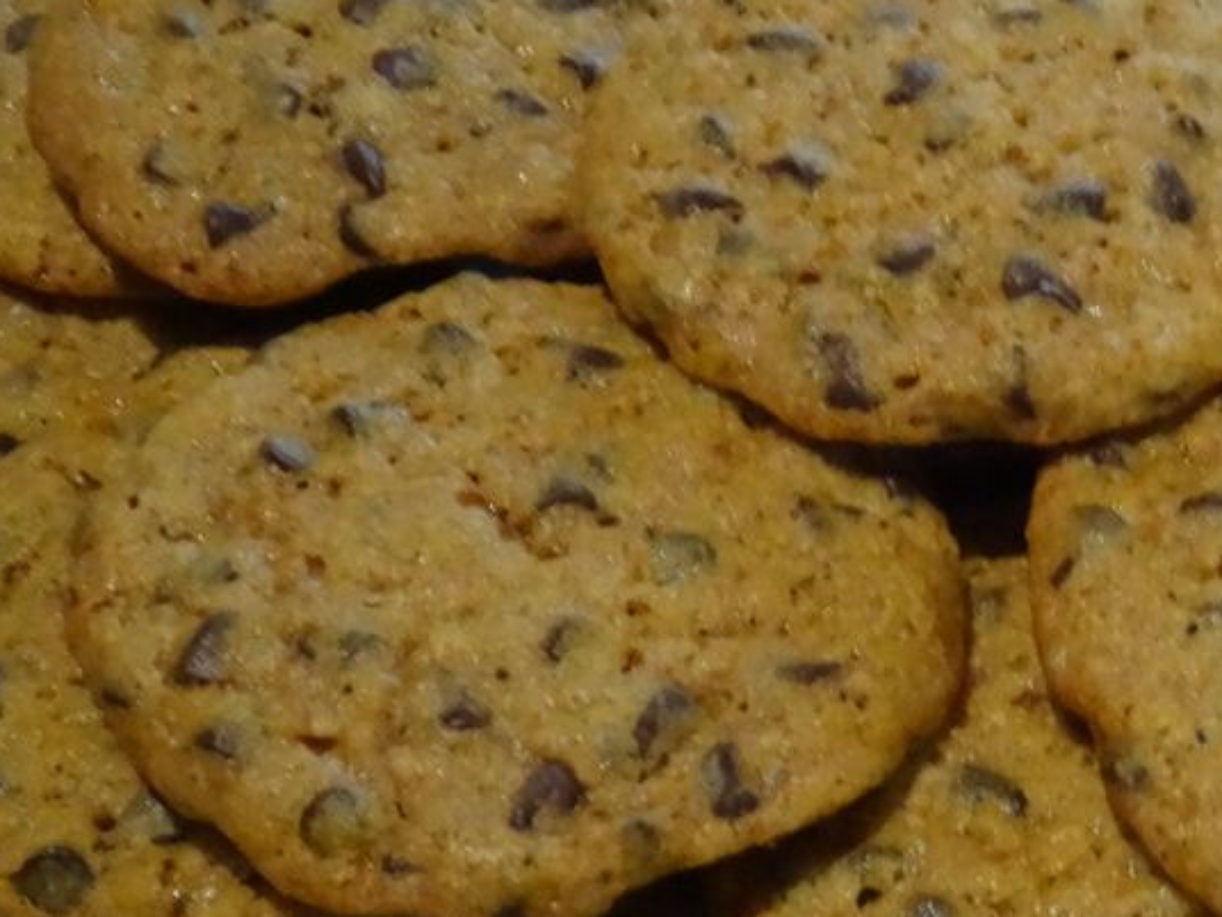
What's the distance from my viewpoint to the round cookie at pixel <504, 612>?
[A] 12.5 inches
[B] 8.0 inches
[A] 12.5 inches
